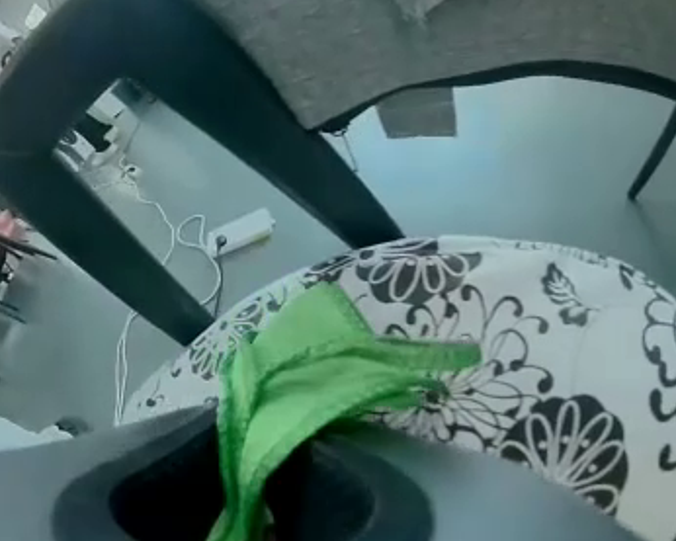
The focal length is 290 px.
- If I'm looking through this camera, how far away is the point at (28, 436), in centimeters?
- Roughly 43.0 cm.
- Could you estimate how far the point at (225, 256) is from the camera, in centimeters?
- Roughly 92.1 cm.
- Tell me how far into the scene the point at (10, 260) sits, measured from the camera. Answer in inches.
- Roughly 76.6 in.
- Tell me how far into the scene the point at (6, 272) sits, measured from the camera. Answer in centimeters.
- Roughly 189.1 cm.
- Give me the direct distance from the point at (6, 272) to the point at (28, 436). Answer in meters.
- Roughly 3.165 m.
